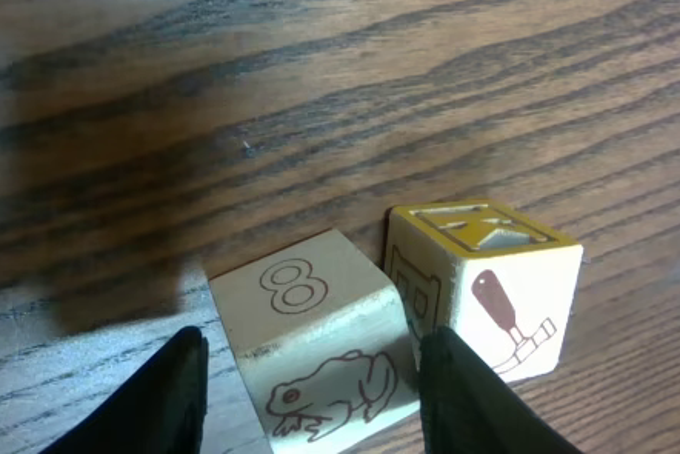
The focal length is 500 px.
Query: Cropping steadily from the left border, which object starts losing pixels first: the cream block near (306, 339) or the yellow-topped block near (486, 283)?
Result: the cream block
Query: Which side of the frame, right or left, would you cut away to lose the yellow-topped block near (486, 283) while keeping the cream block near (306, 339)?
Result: right
